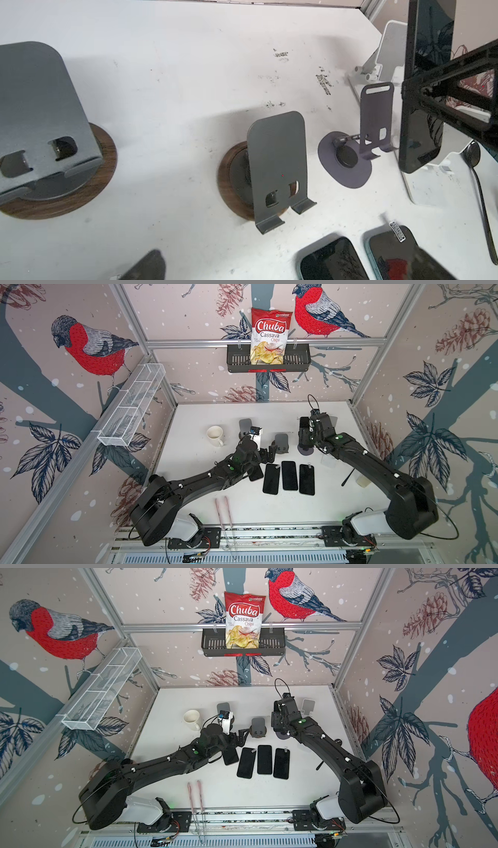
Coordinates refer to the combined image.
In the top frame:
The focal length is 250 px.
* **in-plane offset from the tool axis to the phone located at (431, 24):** right: 5 in and up: 2 in
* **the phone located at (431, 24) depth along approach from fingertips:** 6 in
